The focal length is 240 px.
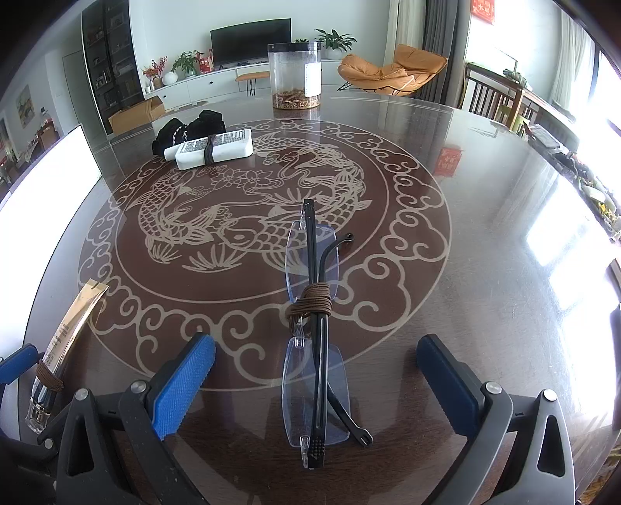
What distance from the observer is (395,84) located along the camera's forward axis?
1284mm

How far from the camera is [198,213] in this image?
17.6 centimetres

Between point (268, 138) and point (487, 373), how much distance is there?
0.308 meters

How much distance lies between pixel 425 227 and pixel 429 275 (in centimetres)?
4.5

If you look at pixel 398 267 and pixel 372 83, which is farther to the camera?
pixel 372 83

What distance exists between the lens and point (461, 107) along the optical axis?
5.184 ft

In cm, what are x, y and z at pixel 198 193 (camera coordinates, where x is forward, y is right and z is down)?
(19.3, -10.5, -6.6)

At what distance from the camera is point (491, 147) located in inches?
11.55

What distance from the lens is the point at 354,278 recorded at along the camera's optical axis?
0.459ft

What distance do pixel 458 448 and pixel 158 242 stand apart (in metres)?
0.239

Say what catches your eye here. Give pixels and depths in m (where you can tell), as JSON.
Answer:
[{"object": "glossy table", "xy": [485, 241], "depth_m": 0.160}, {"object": "folded glasses", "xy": [315, 330]}, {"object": "windows", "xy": [590, 78]}]

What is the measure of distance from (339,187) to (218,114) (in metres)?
0.186

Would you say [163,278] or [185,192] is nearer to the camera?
[163,278]

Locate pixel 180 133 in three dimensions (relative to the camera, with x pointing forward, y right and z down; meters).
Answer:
(0.224, -0.162, -0.162)

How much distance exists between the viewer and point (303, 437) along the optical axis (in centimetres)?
8.8

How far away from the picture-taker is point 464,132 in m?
0.317

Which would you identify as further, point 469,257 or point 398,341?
point 469,257

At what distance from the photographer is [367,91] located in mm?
1450
